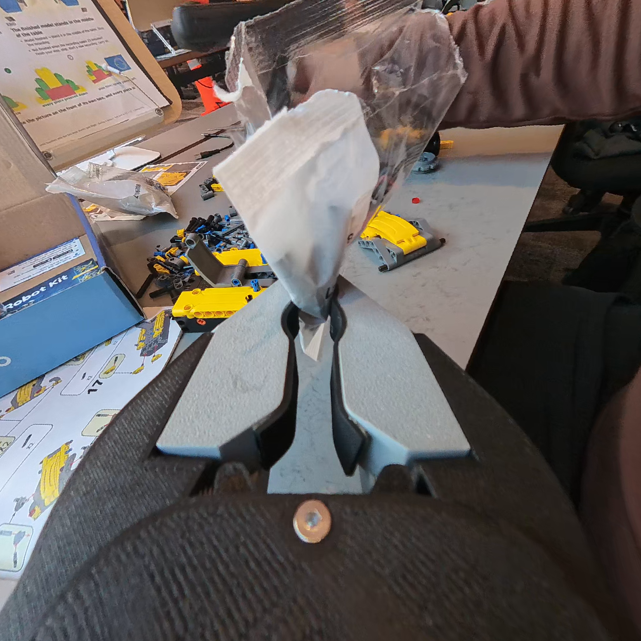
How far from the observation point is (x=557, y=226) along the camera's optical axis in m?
1.110

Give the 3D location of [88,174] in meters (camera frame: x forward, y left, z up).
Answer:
(0.359, 0.278, 0.176)

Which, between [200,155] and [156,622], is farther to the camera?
[200,155]

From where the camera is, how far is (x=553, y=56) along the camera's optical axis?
26.7 centimetres

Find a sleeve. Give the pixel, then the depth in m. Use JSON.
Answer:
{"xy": [568, 43], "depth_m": 0.263}

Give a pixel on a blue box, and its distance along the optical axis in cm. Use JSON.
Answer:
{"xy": [36, 333], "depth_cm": 21.7}

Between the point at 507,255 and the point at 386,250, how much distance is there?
100mm

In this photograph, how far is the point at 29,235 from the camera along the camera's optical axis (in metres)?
0.355

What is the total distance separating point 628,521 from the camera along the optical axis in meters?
0.194

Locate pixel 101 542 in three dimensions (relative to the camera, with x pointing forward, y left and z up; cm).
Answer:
(5.2, 3.5, -3.5)

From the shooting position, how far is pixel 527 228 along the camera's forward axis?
3.863 feet

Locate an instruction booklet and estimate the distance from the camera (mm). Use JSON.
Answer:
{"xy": [24, 474], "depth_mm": 179}

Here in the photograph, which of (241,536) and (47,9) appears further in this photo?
(47,9)

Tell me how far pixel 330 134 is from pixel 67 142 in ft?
1.748

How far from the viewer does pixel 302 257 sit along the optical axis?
3.36 inches

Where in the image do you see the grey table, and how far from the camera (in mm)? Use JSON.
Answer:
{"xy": [468, 220], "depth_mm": 301}

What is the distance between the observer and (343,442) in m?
0.077

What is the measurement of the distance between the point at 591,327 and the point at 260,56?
14.29 inches

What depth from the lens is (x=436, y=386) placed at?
0.080 meters

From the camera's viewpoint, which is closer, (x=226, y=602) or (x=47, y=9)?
(x=226, y=602)
